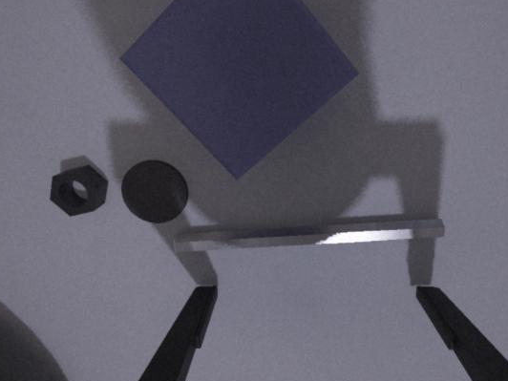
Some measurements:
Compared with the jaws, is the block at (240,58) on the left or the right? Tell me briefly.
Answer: With the gripper as reference, the block at (240,58) sits to the left.
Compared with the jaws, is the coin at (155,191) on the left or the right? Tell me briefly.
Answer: With the gripper as reference, the coin at (155,191) sits to the left.
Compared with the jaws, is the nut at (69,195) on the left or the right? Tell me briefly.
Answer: With the gripper as reference, the nut at (69,195) sits to the left.
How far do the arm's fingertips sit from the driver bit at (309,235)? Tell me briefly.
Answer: The distance separating the driver bit at (309,235) from the fingertips is 21 mm.
